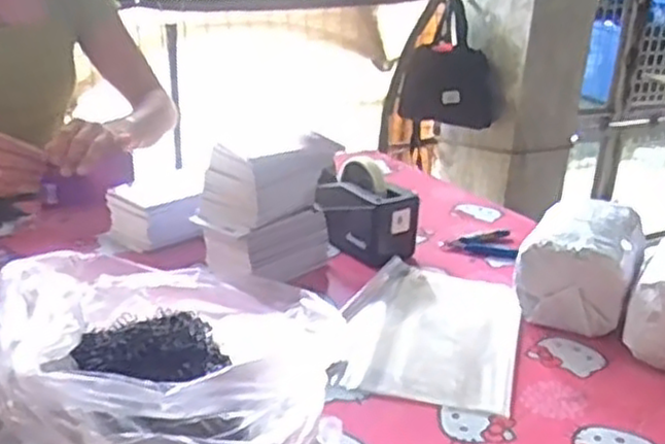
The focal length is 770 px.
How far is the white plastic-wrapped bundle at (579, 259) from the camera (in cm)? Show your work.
Edge pixels: (581, 199), (581, 335)
True span ≈ 16.5 cm
Span in the image = 335 - 199 = 136 px
Distance from the camera = focal length * true span / span in the image = 770 * 16.5 / 136 = 93.4 cm
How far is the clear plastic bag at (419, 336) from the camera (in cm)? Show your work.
Edge pixels: (340, 310), (517, 343)
True span ≈ 20.5 cm
Span in the image = sqrt((517 - 340)^2 + (343 - 310)^2) = 180 px
Distance from the camera = focal length * true span / span in the image = 770 * 20.5 / 180 = 87.7 cm
